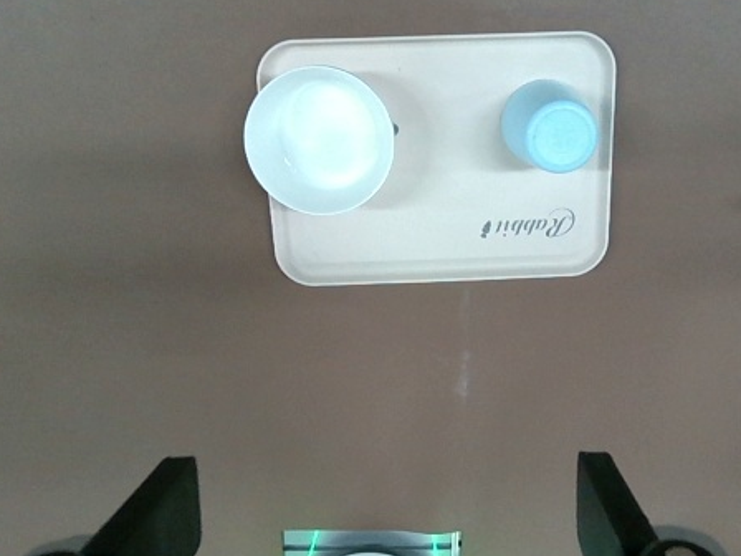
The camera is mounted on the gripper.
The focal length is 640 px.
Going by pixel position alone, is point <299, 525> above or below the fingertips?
In the picture, point <299, 525> is below the fingertips.
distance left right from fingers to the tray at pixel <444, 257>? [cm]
2.1 cm to the right, more or less.
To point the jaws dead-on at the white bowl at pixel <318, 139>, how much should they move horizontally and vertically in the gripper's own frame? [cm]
Move the gripper 8.7 cm to the left and 10.0 cm up.
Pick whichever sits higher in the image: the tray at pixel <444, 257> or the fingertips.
In the image, the tray at pixel <444, 257> appears higher than the fingertips.
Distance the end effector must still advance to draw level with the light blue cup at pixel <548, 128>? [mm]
I'd say 323 mm.
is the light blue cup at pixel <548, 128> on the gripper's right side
yes
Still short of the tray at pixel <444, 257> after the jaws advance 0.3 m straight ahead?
yes
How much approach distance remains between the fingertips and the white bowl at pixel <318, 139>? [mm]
Approx. 393 mm.
